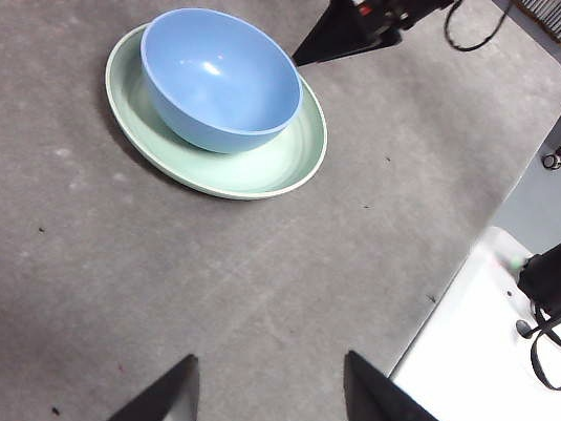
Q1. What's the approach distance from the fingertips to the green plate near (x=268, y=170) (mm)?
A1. The green plate near (x=268, y=170): 325 mm.

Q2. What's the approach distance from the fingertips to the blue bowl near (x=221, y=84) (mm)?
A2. The blue bowl near (x=221, y=84): 370 mm.

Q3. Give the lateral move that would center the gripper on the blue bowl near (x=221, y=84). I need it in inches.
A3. Just about 1.9 in to the left.

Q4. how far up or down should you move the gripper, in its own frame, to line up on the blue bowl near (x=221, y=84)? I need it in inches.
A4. Move the gripper 2.4 in up.

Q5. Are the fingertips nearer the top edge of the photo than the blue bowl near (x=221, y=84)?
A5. No.

